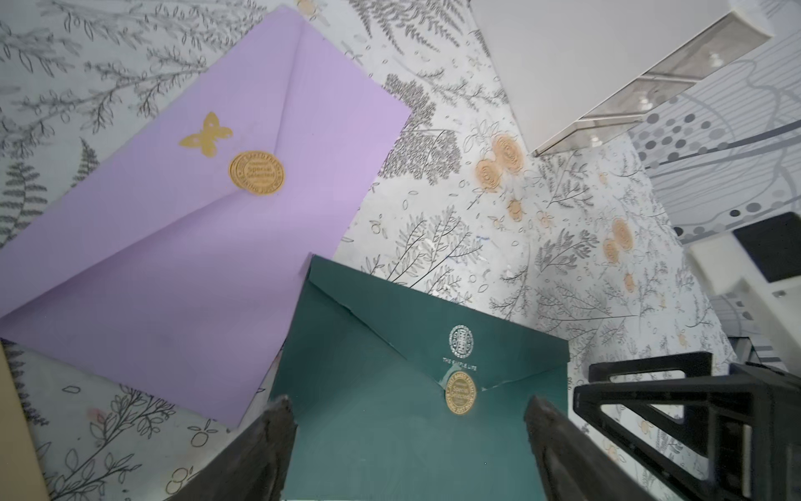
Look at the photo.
Toward the envelope near (154, 274), the round gold seal near (257, 169) must move in the image in this vertical direction: down.
Side of the round gold seal near (257, 169) the gripper is on (as seen in the image): right
Decreasing the gripper's distance from the envelope near (154, 274) requires a lateral move to the left.
